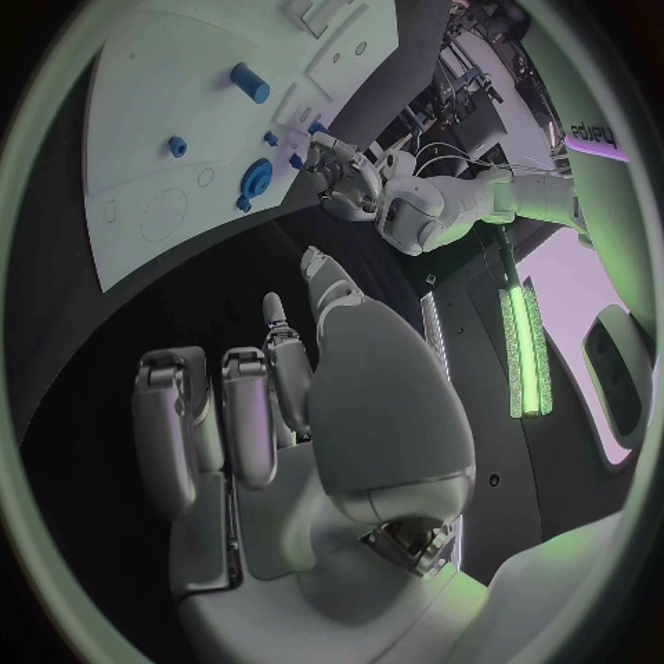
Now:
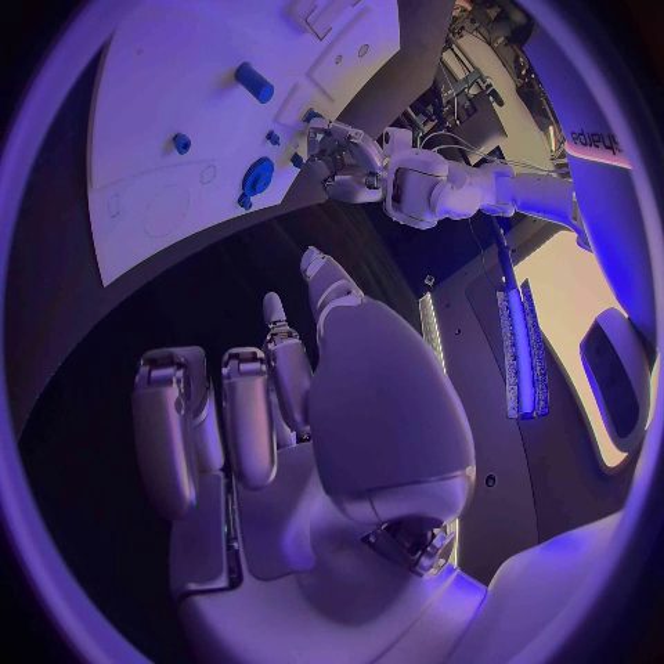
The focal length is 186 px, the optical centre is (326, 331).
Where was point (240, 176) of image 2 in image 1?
[238, 178]
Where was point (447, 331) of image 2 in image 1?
[449, 330]
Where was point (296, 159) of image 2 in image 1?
[295, 160]
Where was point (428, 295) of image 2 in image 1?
[429, 294]
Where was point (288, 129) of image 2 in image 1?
[286, 129]
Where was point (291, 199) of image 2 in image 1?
[290, 201]
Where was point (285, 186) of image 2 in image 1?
[284, 187]
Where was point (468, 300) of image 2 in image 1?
[470, 299]
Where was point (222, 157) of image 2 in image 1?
[219, 159]
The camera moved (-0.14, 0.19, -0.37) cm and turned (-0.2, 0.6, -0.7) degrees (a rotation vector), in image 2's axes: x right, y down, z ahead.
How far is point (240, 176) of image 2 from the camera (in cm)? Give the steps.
Same point in image 1: (238, 178)
Lens distortion: too large to triangulate
Depth: about 22.6 cm
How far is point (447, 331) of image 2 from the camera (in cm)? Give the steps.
Same point in image 1: (449, 330)
Lens distortion: too large to triangulate
Depth: about 192.0 cm
